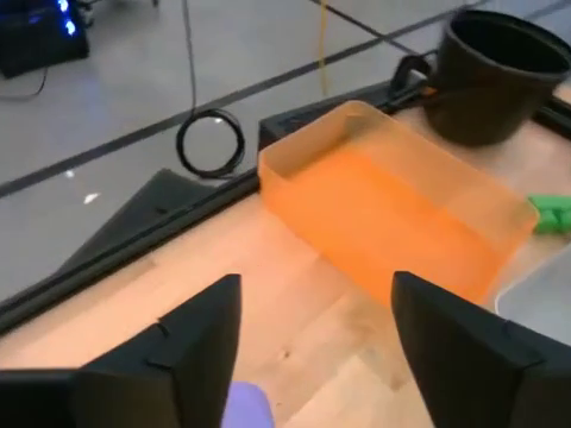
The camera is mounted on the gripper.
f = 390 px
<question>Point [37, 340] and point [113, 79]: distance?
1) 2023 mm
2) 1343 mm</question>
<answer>1)</answer>
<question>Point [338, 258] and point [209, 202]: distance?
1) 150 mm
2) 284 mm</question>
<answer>1)</answer>
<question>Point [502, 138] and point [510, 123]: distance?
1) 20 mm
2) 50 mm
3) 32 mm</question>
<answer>3)</answer>
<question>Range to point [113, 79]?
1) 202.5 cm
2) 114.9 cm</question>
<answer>1)</answer>
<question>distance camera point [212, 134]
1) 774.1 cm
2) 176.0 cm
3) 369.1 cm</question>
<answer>2)</answer>
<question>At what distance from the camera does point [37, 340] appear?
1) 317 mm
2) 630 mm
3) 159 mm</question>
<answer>1)</answer>
